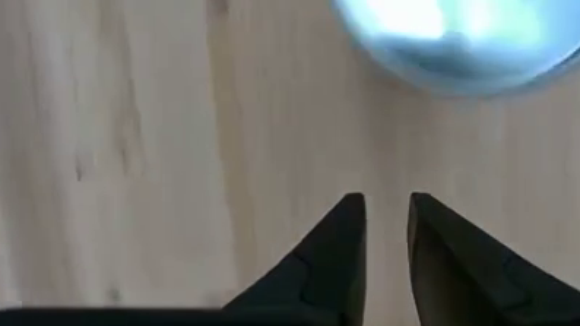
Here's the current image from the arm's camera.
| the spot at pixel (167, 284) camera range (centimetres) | 27.4 |
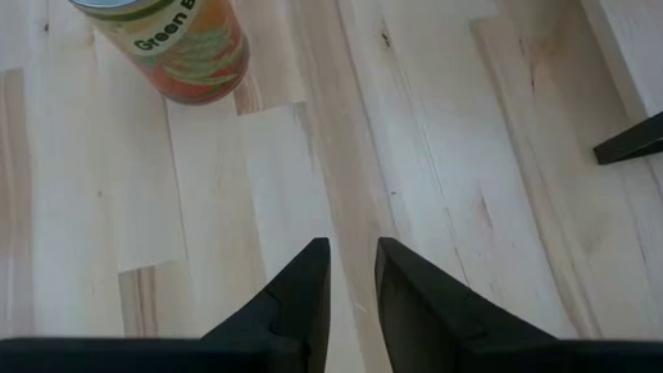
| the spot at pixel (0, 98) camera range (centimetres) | 26.7 |
